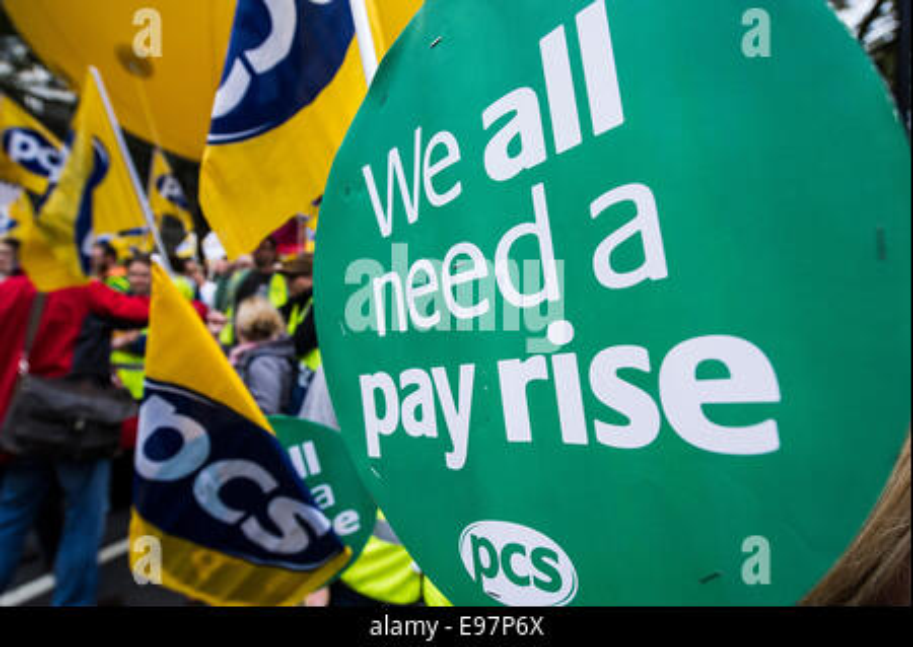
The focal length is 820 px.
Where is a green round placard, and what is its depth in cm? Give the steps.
Position in the image: (329, 479)
Opposite edges: (287, 416), (366, 542)
Size in pixels = √((366 − 287)² + (542 − 416)²) = 149 px
True size ≈ 34.0 cm
Depth = focal length × true size / size in pixels = 820 × 34.0 / 149 = 187.1 cm
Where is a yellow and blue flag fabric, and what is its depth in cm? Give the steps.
Position in the image: (220, 477)
Opposite edges: (155, 270), (272, 603)
Size in pixels = √((272 − 155)² + (603 − 270)²) = 353 px
True size ≈ 73.0 cm
Depth = focal length × true size / size in pixels = 820 × 73.0 / 353 = 169.6 cm
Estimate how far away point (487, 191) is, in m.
1.077
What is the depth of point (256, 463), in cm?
166.5
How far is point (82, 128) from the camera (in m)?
2.191
